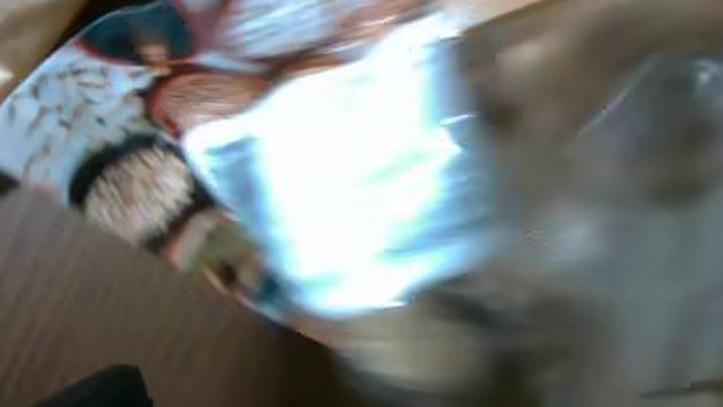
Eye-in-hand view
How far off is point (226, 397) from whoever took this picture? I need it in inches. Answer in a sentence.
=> Seen from the camera, point (226, 397) lies at a depth of 5.8 inches.
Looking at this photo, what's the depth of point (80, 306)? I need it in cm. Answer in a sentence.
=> From the lens, point (80, 306) is about 13.9 centimetres away.
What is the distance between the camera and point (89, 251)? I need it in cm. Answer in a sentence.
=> The camera sees point (89, 251) at a depth of 13.5 centimetres.
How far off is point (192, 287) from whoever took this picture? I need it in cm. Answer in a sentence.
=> Point (192, 287) sits 14.0 centimetres from the camera.
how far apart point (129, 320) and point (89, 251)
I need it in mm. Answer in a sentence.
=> Point (89, 251) lies at a distance from point (129, 320) of about 19 millimetres.
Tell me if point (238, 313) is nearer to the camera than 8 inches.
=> yes
